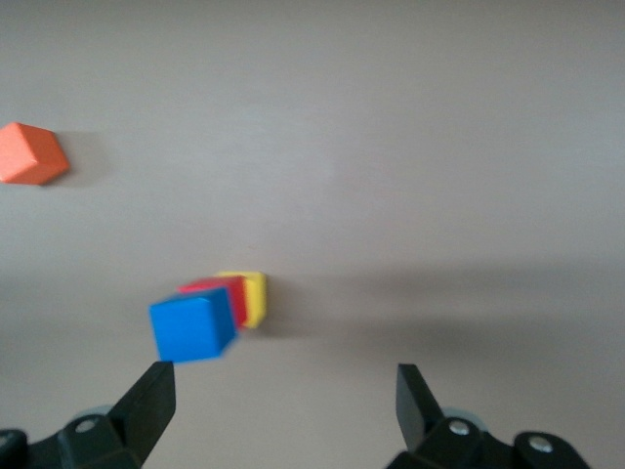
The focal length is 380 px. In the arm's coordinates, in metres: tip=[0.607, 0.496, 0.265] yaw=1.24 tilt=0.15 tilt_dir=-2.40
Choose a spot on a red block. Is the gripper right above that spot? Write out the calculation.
Red block: at (232, 283)
Where the gripper would land: (333, 277)
Offset right in the picture: about -0.086 m
Offset up in the picture: about 0.007 m
Picture right, in the arm's axes = (cos(yaw), sin(yaw)) = (cos(1.24), sin(1.24)) = (0.325, 0.946)
Picture up, in the arm's axes = (-sin(yaw), cos(yaw)) = (-0.946, 0.325)
Move = offset right * picture right + offset up * picture up = -0.086 * (0.325, 0.946) + 0.007 * (-0.946, 0.325) = (-0.035, -0.079) m
New position = tip + move = (0.607, 0.496) + (-0.035, -0.079) = (0.572, 0.417) m
Distance to move = sqrt((-0.035)^2 + (-0.079)^2) = 0.086 m
Lined up (within 0.02 m)? 0.086 >= 0.02, so no
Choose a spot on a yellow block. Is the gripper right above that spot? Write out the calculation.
Yellow block: at (255, 282)
Where the gripper would land: (333, 277)
Offset right in the picture: about -0.079 m
Offset up in the picture: about 0.000 m
Picture right, in the arm's axes = (cos(yaw), sin(yaw)) = (cos(1.24), sin(1.24)) = (0.325, 0.946)
Picture up, in the arm's axes = (-sin(yaw), cos(yaw)) = (-0.946, 0.325)
Move = offset right * picture right + offset up * picture up = -0.079 * (0.325, 0.946) + 0.000 * (-0.946, 0.325) = (-0.026, -0.075) m
New position = tip + move = (0.607, 0.496) + (-0.026, -0.075) = (0.581, 0.421) m
Distance to move = sqrt((-0.026)^2 + (-0.075)^2) = 0.079 m
Lined up (within 0.02 m)? 0.079 >= 0.02, so no
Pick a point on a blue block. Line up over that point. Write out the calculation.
Blue block: at (193, 327)
Where the gripper would land: (333, 277)
Offset right in the picture: about -0.095 m
Offset up in the picture: about -0.015 m
Picture right, in the arm's axes = (cos(yaw), sin(yaw)) = (cos(1.24), sin(1.24)) = (0.325, 0.946)
Picture up, in the arm's axes = (-sin(yaw), cos(yaw)) = (-0.946, 0.325)
Move = offset right * picture right + offset up * picture up = -0.095 * (0.325, 0.946) + (-0.015) * (-0.946, 0.325) = (-0.017, -0.095) m
New position = tip + move = (0.607, 0.496) + (-0.017, -0.095) = (0.590, 0.401) m
Distance to move = sqrt((-0.017)^2 + (-0.095)^2) = 0.097 m
Already lined up (within 0.02 m)? 0.097 >= 0.02, so no
